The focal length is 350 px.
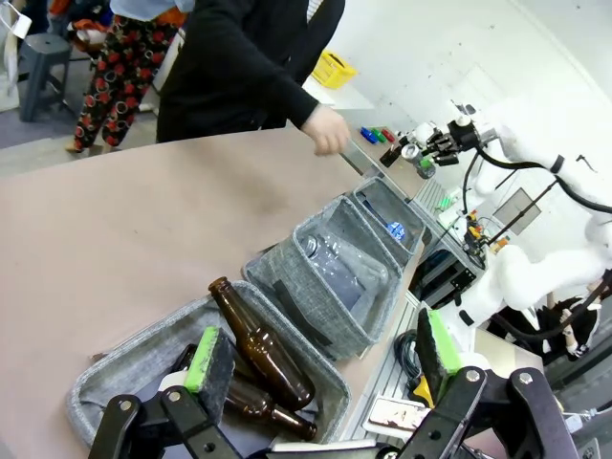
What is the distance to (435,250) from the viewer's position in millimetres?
2228

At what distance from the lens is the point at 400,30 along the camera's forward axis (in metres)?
2.703

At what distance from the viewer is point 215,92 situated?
0.824 meters

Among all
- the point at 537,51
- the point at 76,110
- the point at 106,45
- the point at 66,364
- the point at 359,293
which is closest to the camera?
the point at 66,364

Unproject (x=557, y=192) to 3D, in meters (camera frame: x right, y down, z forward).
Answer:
(2.218, -0.373, 2.496)

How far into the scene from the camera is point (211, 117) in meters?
0.858

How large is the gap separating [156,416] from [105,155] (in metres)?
0.571

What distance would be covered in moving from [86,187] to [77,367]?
0.285 meters

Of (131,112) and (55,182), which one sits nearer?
(55,182)

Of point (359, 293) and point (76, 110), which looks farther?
point (76, 110)

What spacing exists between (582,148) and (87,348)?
10.771 ft

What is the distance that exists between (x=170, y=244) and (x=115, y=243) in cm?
9.0

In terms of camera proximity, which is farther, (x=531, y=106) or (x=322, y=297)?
(x=531, y=106)

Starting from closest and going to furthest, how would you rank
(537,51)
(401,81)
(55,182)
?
(55,182) → (537,51) → (401,81)

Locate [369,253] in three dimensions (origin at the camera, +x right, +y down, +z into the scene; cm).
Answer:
(14.1, 4.2, 76.2)

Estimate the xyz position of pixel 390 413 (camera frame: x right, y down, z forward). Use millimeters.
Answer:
(185, 391, 677)

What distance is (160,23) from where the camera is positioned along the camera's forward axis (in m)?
1.142

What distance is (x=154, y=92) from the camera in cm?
239.4

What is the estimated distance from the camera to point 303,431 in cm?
40.1

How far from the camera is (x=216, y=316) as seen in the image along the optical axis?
0.454 meters

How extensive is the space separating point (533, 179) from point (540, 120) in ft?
1.671

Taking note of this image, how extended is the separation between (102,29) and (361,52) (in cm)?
230.3

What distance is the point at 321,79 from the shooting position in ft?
7.488
